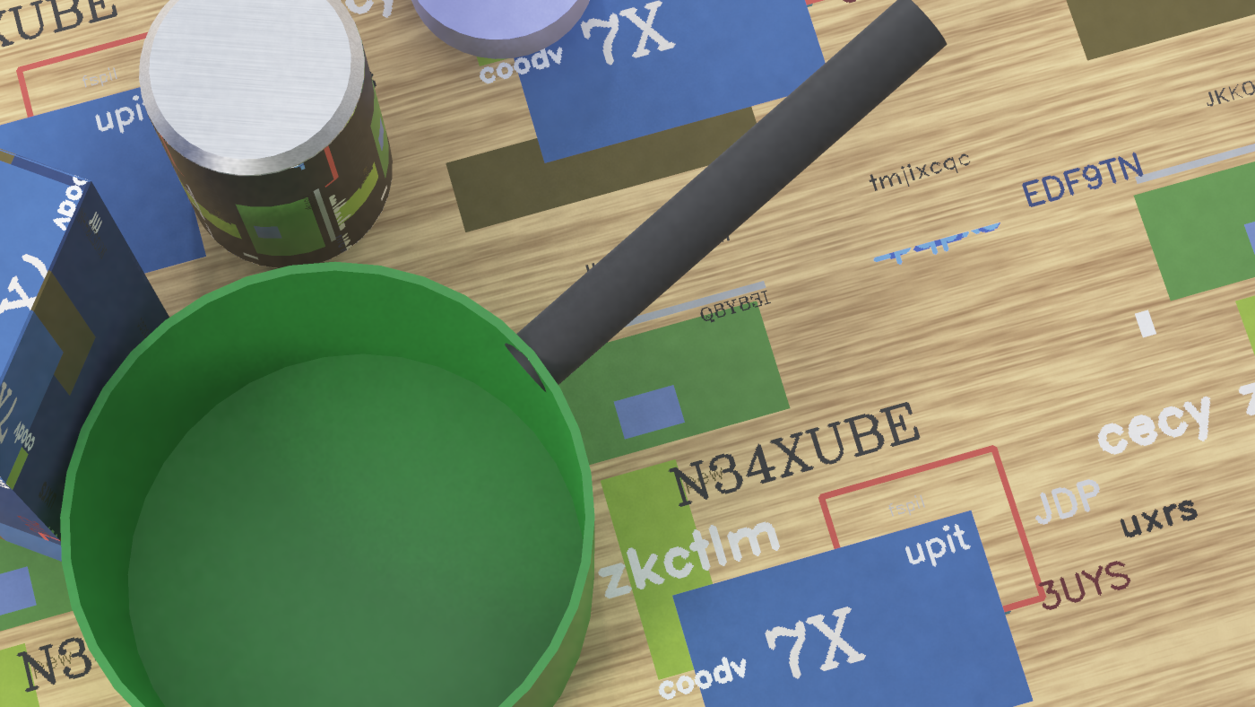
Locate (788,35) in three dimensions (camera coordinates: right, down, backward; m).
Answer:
(0.059, -0.116, -1.089)

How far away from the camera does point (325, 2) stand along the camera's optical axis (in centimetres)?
97.6

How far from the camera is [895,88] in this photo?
96.3cm

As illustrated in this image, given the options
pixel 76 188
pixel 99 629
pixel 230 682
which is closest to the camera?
pixel 76 188

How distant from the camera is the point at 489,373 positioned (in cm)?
102.3

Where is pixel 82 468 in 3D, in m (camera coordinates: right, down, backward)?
(-0.175, 0.037, -0.956)

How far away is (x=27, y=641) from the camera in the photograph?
1.032 meters

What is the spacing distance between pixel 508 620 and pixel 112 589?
13.5 centimetres

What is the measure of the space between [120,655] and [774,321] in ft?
0.847

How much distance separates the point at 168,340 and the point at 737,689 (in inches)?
9.01

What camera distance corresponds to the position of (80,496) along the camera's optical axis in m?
0.958

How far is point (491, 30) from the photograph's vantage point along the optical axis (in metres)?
1.070

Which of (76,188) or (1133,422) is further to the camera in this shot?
(1133,422)

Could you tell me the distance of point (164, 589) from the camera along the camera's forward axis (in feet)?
3.386

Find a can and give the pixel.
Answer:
(269, 124)

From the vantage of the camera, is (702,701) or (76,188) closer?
(76,188)

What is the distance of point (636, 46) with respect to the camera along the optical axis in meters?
1.088

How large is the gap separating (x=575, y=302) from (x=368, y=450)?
123mm
